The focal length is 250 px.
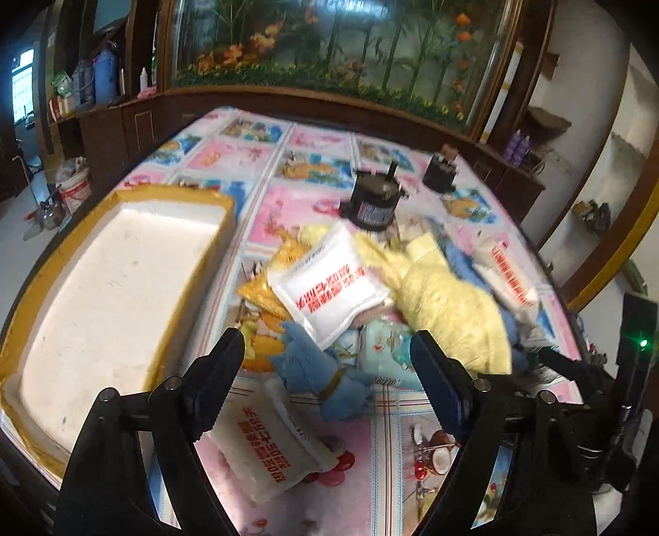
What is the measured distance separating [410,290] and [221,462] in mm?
196

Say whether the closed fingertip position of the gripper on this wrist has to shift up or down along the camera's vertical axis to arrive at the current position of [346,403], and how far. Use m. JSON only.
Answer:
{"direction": "down", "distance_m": 0.057}

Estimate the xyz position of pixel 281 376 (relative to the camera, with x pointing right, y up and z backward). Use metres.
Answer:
(-0.035, -0.082, -0.182)

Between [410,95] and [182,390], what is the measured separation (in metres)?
1.52

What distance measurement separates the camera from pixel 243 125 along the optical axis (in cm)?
49.8

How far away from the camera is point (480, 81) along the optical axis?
966 mm

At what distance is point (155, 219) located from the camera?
0.26m

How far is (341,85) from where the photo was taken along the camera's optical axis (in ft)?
3.50

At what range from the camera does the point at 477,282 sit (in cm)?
22.3

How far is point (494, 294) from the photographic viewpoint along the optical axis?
22.3 centimetres

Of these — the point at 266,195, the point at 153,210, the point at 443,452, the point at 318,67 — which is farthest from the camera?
the point at 318,67

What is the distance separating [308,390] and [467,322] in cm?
13.4

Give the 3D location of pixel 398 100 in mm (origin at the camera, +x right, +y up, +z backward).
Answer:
(388, 915, -1117)

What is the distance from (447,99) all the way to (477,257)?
1397 millimetres

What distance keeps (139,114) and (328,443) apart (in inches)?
63.70

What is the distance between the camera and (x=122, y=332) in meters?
0.17

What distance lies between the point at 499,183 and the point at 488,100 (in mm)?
508

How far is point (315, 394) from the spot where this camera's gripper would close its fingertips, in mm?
74

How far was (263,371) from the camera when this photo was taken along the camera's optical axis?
0.18 metres

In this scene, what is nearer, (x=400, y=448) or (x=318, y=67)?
(x=400, y=448)

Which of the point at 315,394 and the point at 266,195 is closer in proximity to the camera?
the point at 315,394

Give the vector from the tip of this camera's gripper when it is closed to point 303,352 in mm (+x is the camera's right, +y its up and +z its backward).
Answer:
(-17, -27, -51)

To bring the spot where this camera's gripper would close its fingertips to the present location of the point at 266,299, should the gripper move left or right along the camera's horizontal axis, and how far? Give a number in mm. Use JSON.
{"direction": "left", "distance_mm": 50}

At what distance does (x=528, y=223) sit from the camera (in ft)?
4.39

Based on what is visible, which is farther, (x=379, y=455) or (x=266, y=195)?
(x=266, y=195)

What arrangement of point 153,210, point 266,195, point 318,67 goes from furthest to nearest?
point 318,67 → point 266,195 → point 153,210

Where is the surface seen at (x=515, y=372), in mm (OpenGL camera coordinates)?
(190, -103, -188)
